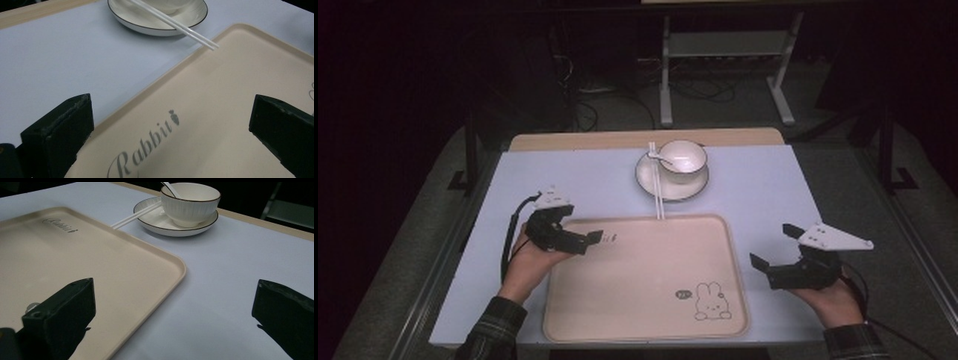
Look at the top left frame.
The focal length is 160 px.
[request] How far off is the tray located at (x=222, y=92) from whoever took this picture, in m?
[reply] around 0.224 metres
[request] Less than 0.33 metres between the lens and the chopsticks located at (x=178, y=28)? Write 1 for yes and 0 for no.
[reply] 1
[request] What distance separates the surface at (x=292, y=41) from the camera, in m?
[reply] around 0.319 metres
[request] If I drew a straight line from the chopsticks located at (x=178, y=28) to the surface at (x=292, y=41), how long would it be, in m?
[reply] around 0.243 metres
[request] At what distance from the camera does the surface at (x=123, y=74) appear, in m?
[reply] around 0.231 metres
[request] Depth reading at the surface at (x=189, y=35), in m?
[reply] around 0.263 metres
